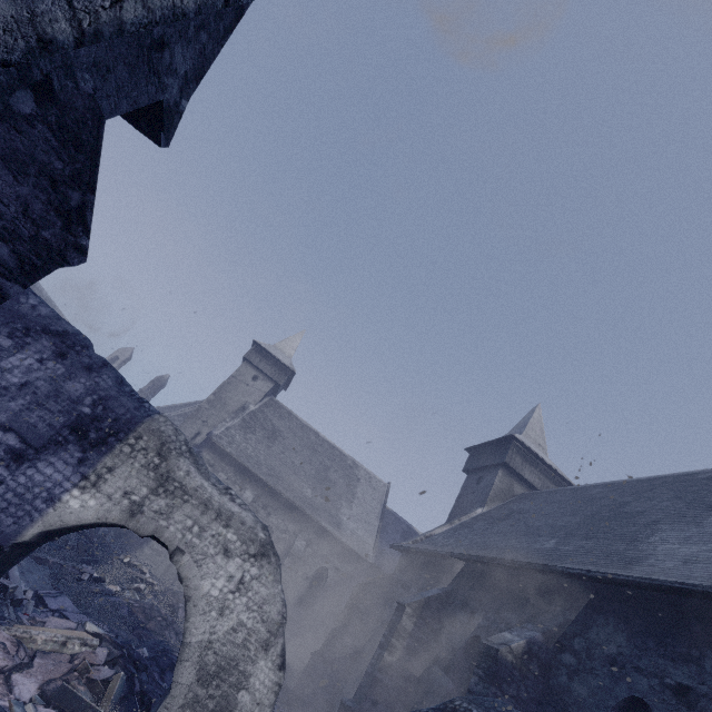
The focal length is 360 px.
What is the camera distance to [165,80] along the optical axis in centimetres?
474

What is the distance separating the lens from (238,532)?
551cm

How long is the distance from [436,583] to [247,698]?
976 cm

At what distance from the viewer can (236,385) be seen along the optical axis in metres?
27.7

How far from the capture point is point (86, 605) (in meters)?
9.87

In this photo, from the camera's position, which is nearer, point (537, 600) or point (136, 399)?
point (136, 399)

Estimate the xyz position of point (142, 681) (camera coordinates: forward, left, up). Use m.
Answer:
(7.32, 4.38, -6.69)

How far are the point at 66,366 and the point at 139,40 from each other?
4.89m

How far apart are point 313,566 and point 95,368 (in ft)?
67.2

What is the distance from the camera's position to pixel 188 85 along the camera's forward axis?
5074 millimetres

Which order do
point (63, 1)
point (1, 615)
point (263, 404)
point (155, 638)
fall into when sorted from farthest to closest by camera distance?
point (263, 404), point (155, 638), point (1, 615), point (63, 1)

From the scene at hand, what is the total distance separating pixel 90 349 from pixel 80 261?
265 centimetres

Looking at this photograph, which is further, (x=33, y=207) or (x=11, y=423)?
(x=11, y=423)

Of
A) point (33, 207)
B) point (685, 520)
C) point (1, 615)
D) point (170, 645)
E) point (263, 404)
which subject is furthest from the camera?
point (263, 404)

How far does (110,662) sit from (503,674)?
808 cm

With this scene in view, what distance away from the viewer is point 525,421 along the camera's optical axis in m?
22.7

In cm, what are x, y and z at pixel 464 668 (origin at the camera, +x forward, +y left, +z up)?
(960, -293, -842)

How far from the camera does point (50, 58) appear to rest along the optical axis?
3582 mm

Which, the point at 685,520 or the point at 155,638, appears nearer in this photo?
the point at 685,520

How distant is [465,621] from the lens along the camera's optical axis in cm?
1028

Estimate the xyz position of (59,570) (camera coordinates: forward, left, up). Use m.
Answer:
(10.55, 8.79, -6.35)

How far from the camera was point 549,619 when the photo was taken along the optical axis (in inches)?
322

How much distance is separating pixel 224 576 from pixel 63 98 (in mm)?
6290
